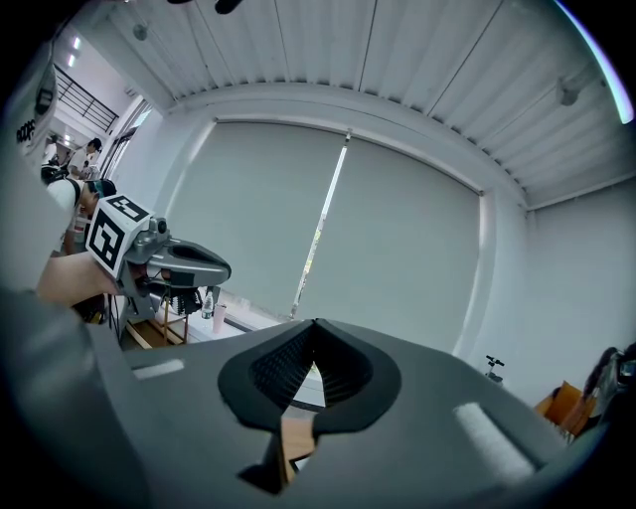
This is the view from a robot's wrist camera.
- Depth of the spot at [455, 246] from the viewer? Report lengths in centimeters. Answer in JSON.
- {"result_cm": 117.6}
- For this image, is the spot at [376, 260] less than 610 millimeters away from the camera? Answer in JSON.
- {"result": false}
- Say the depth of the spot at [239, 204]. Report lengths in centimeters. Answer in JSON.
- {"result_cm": 126.0}
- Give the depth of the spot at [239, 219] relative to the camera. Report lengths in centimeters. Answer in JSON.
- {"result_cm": 124.7}
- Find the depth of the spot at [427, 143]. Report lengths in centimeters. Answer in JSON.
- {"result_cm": 109.6}
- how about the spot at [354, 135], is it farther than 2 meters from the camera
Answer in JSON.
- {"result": false}
